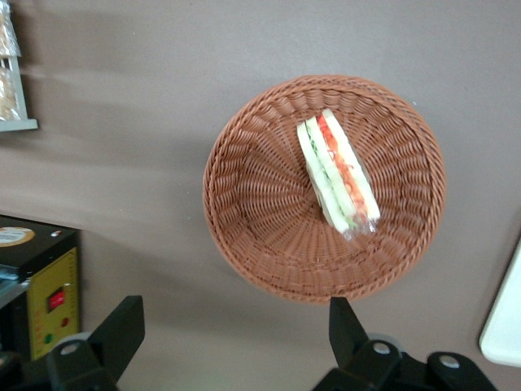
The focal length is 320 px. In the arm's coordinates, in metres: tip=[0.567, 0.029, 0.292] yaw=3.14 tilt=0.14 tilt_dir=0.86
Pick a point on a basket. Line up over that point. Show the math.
Basket: pixel (273, 195)
Where the gripper would land: (270, 183)
Error right in the picture ≈ 0.003 m
Error up in the picture ≈ -0.017 m
Picture right, in the arm's axes = (cos(yaw), sin(yaw)) = (cos(3.14), sin(3.14)) = (-1.000, 0.002)
Picture up, in the arm's axes = (-sin(yaw), cos(yaw)) = (-0.002, -1.000)
Move = error right · picture right + error up · picture up = 0.003 · (-1.000, 0.002) + (-0.017) · (-0.002, -1.000) = (-0.003, 0.017) m
Goal = tip + move = (0.567, 0.029) + (-0.003, 0.017) = (0.564, 0.046) m
Length of the move = √((-0.003)² + 0.017²) = 0.017 m
Lined up before moving (within 0.02 m)? 0.017 < 0.02, so yes
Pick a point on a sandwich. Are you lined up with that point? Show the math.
Sandwich: pixel (338, 171)
Where the gripper would land: (270, 183)
Error right in the picture ≈ 0.077 m
Error up in the picture ≈ 0.032 m
Picture right, in the arm's axes = (cos(yaw), sin(yaw)) = (cos(3.14), sin(3.14)) = (-1.000, 0.002)
Picture up, in the arm's axes = (-sin(yaw), cos(yaw)) = (-0.002, -1.000)
Move = error right · picture right + error up · picture up = 0.077 · (-1.000, 0.002) + 0.032 · (-0.002, -1.000) = (-0.077, -0.032) m
Goal = tip + move = (0.567, 0.029) + (-0.077, -0.032) = (0.490, -0.003) m
Length of the move = √((-0.077)² + (-0.032)²) = 0.083 m
Lined up (within 0.02 m)? 0.083 ≥ 0.02, so no
